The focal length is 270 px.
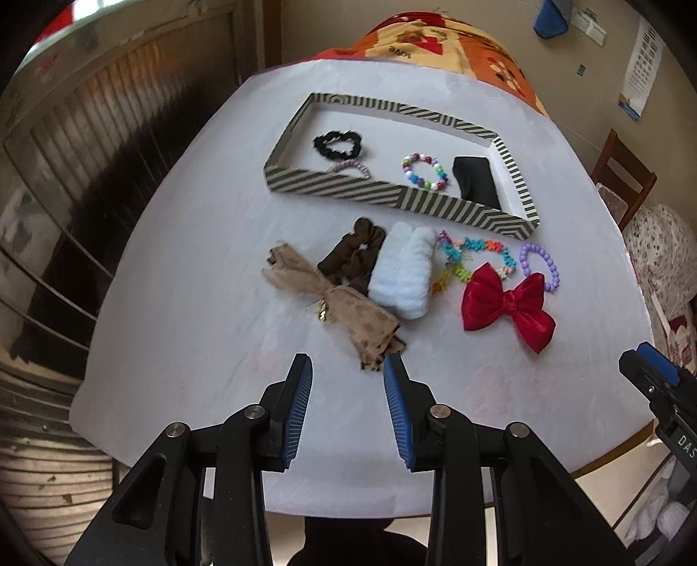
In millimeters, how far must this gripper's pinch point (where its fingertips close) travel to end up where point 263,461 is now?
72

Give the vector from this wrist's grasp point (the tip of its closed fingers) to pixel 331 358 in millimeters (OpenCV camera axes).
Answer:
(-13, 18, 78)

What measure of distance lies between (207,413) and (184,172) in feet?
1.004

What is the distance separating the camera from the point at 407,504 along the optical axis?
15.8 cm

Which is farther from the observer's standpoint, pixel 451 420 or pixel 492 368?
pixel 492 368

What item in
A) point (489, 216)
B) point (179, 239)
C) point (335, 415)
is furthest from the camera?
point (489, 216)

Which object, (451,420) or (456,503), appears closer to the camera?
(456,503)

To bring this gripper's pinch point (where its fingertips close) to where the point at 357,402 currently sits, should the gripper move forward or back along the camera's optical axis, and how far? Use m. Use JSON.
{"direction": "forward", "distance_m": 0.065}

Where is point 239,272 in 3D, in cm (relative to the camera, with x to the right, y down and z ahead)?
(-10.1, -1.8, 23.4)

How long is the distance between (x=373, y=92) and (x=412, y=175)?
0.829 ft

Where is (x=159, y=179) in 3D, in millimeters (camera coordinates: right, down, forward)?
(-361, -215, 385)

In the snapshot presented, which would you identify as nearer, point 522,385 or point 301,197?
point 522,385

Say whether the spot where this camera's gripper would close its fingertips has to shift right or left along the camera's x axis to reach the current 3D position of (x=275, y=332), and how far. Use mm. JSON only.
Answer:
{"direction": "left", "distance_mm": 60}

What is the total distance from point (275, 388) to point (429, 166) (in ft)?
1.135

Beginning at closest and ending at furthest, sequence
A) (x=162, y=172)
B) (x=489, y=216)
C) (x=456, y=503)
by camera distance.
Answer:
(x=456, y=503) < (x=489, y=216) < (x=162, y=172)

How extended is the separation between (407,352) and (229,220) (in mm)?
222

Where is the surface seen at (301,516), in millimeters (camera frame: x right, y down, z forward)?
(-36, 170, 147)

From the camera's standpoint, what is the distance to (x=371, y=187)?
0.260m

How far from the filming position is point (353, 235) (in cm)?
22.7

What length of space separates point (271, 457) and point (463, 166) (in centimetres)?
36.7

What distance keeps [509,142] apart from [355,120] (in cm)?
32.2

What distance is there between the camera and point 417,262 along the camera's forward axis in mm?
204

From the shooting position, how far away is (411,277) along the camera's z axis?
19.9 cm

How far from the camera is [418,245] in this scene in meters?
0.214

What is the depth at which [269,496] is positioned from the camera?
15.2cm

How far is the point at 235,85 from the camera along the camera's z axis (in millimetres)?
526

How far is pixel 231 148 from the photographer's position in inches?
12.41
